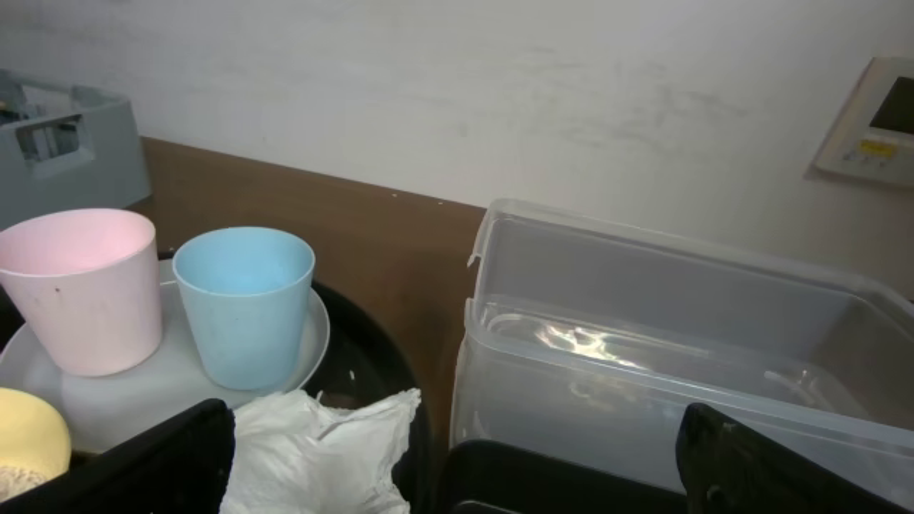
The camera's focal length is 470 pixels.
Relative to the gripper, the pink cup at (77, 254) is on the left.
Along the gripper's pointing direction, the pink cup lies ahead of the fingertips by 18.5 centimetres.
